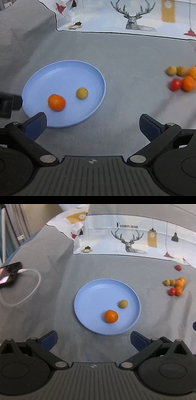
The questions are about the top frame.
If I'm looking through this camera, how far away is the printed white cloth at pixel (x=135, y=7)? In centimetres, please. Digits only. 58.3
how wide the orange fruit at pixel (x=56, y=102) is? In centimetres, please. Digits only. 3.9
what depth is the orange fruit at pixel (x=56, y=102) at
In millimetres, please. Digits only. 303
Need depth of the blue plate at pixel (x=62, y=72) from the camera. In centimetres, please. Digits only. 39.8
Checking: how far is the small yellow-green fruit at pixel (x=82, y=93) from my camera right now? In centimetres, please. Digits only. 32.8
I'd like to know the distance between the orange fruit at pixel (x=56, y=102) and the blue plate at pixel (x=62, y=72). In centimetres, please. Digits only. 11.5
